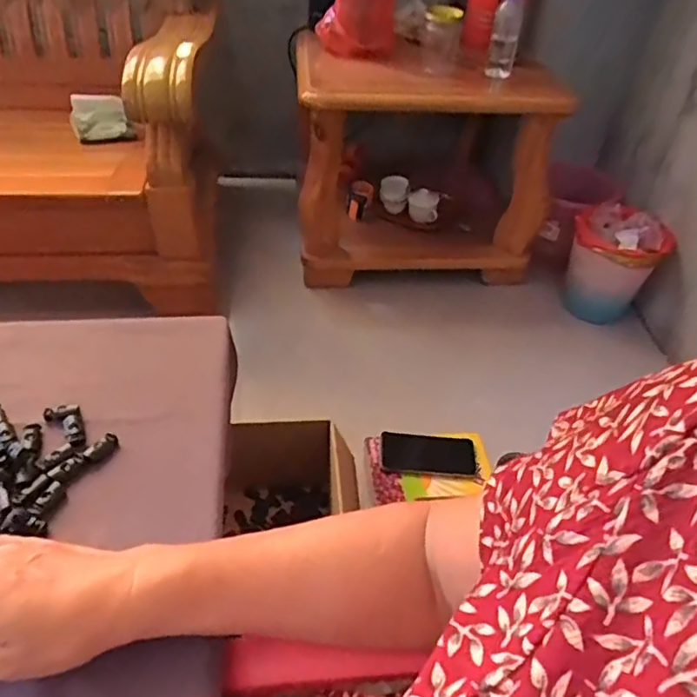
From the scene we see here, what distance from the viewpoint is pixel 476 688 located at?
20.3 cm

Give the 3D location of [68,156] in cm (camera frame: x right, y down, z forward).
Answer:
(-68.2, -46.7, 141.4)

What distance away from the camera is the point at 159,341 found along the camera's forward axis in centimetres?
56.6

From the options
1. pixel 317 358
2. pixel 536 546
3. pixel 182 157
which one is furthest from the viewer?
pixel 317 358

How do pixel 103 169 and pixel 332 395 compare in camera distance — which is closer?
pixel 103 169

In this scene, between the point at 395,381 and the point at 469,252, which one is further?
the point at 395,381

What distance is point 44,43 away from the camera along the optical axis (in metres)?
1.577

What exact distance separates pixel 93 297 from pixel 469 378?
1.089 meters

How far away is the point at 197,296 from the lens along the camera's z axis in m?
1.421

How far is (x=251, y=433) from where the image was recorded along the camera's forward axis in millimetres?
967

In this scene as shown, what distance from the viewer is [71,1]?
1.582 meters

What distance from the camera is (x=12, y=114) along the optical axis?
5.182 ft

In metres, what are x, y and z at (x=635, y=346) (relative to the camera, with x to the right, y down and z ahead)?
(0.802, -0.006, 1.621)

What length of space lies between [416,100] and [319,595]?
1.230m

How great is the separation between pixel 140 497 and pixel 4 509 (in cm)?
9.1

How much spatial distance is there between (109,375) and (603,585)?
458mm

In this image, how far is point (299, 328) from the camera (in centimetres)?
172.9

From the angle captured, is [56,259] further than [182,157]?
Yes

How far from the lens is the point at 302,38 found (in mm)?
1520

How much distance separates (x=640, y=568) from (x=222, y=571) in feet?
0.802

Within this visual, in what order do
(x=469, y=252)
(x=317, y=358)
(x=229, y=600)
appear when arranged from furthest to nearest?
(x=317, y=358) > (x=469, y=252) > (x=229, y=600)

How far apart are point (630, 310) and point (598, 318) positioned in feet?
0.266

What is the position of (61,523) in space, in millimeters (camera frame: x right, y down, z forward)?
(-208, 127, 420)
